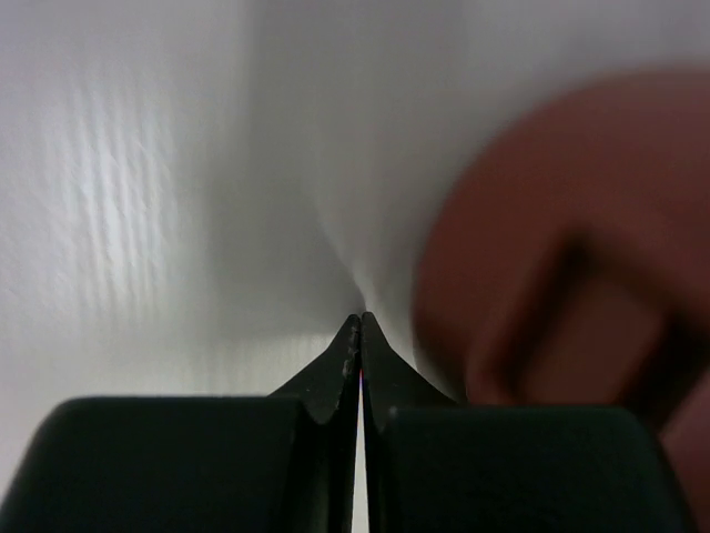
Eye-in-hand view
which is deeper point (225, 288) or point (277, 39)

point (225, 288)

I'd like the distance from the camera to point (544, 139). No need to be exact.

~13 cm

Point (300, 58) is how far from the camera? No need to be exact.

~11 cm

